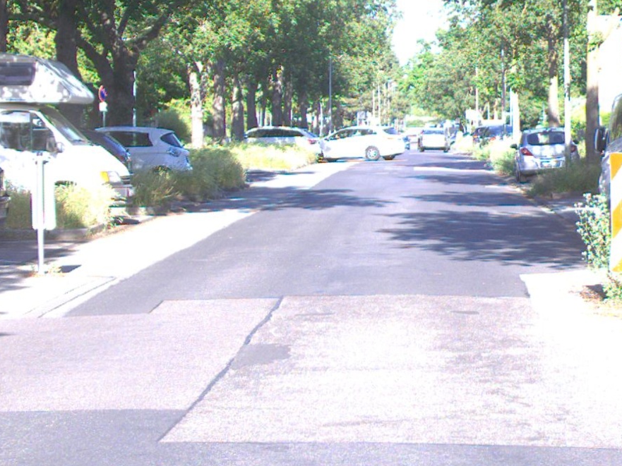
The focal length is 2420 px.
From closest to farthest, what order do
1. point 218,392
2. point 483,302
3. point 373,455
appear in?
point 373,455, point 218,392, point 483,302

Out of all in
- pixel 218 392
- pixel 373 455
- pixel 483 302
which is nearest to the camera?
pixel 373 455

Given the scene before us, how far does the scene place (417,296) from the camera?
21459 millimetres

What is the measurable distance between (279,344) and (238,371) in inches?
66.0

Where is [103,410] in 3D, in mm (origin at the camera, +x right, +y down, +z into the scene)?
(-1128, 960, 13255)

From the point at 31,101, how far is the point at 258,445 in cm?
2693

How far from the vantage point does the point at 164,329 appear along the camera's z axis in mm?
18600

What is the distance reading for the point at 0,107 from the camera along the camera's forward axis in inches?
1496

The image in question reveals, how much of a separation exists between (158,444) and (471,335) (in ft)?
20.7

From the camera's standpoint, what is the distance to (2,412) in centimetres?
1336

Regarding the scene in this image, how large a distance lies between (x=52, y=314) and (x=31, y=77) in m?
19.7

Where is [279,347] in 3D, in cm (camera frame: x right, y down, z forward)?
(-22, 80, 1718)

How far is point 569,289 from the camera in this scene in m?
22.8

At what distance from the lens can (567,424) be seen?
41.8ft

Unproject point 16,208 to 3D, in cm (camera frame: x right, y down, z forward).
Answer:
(-385, -32, 3189)

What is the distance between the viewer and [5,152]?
105ft

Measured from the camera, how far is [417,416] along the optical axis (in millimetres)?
12994

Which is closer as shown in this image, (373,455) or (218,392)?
(373,455)

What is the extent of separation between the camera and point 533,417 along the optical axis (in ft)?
42.7

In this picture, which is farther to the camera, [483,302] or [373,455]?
[483,302]

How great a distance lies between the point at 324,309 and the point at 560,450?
29.2 ft

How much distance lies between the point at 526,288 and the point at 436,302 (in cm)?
159
